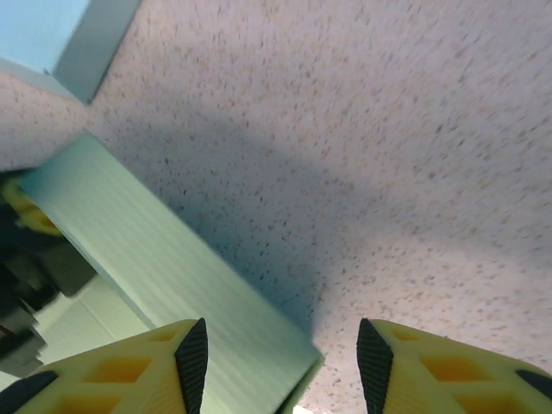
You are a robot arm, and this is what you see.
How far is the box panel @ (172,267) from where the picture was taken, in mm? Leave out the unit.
141
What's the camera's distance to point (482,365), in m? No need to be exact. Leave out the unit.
0.06
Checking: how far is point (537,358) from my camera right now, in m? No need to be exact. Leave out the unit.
0.19
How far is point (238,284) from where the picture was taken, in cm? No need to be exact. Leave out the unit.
14
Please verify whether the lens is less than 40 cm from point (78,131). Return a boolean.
True
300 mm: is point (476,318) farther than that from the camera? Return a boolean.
False
